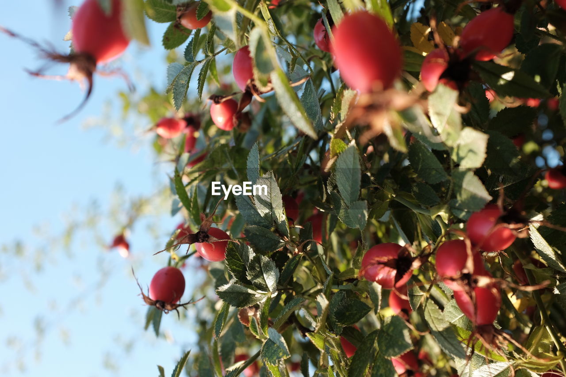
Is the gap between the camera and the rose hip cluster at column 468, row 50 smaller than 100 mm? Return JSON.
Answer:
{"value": false}
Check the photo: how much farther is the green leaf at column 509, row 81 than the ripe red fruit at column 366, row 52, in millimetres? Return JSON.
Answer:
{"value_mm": 39}
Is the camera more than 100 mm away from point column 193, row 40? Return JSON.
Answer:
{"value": true}
